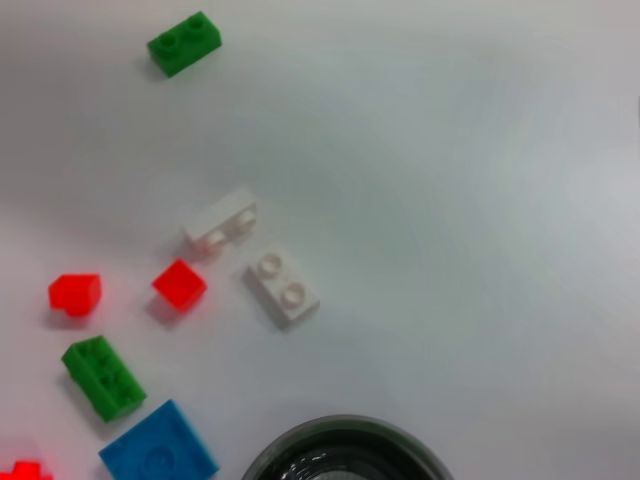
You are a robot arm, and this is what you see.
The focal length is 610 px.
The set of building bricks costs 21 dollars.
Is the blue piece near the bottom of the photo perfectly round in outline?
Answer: No, the blue piece has a rectangular outline.
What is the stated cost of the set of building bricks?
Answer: 21 dollars
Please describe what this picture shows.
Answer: The picture shows toy building bricks in green, white, red and blue scattered on a pale surface, with part of a dark, round-rimmed object at the bottom edge.
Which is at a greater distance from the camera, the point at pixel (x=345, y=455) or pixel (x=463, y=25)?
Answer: Pixel (x=463, y=25).
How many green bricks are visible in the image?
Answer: Two green bricks
